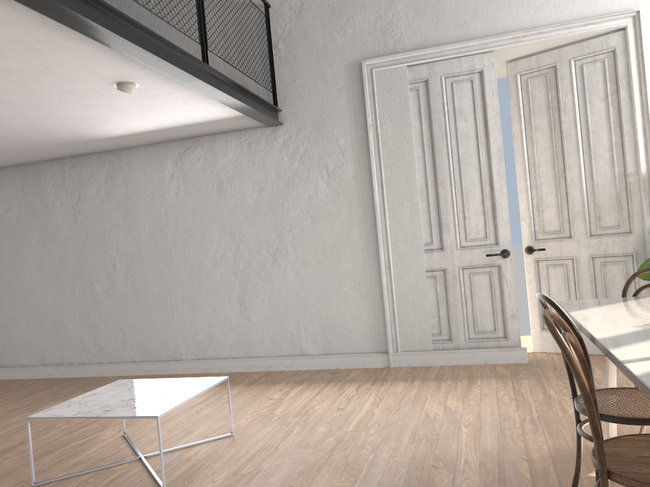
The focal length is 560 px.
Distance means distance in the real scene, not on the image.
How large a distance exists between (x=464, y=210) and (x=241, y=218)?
7.26 ft

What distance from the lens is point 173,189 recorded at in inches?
235

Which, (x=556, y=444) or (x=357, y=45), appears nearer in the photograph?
(x=556, y=444)

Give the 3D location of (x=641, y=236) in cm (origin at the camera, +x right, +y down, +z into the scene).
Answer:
(269, -10, 479)

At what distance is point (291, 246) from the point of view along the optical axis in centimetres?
562

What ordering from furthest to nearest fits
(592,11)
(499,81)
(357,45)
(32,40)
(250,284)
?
(499,81)
(250,284)
(357,45)
(592,11)
(32,40)

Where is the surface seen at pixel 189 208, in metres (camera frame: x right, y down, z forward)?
(-1.42, -0.42, 5.91)

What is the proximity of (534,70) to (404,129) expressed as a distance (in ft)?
4.38

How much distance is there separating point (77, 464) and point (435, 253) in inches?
133

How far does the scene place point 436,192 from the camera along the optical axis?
526 cm

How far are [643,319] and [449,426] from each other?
1588mm

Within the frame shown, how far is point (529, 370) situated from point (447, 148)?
2.09 meters

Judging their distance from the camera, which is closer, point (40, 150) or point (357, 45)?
point (357, 45)

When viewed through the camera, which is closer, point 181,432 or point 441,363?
point 181,432

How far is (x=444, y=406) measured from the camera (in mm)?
3968

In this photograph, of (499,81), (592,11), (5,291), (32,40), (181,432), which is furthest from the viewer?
(499,81)

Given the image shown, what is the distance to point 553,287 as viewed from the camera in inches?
208

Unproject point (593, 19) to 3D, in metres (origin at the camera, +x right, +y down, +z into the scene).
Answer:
(2.28, -1.95, 4.79)

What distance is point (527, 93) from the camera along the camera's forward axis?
5.33m

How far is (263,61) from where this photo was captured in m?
5.65

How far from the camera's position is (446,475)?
2.82 m

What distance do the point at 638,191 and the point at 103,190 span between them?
5.30 meters

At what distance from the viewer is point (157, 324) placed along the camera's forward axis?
6052 mm
